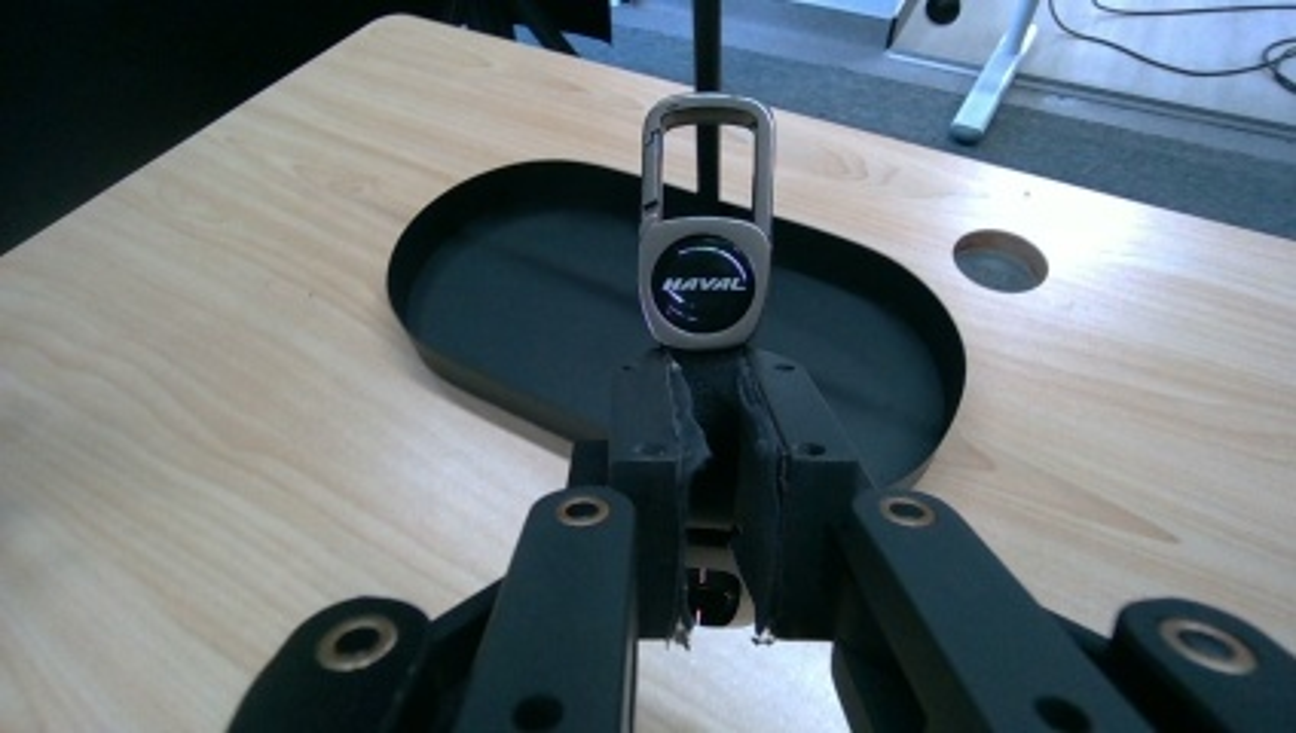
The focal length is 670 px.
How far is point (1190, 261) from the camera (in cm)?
36.1
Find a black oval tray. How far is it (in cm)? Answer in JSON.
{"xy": [511, 273], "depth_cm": 38.2}
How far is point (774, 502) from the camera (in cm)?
7.9
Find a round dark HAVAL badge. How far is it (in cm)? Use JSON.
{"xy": [704, 282], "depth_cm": 10.8}
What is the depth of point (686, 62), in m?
1.752
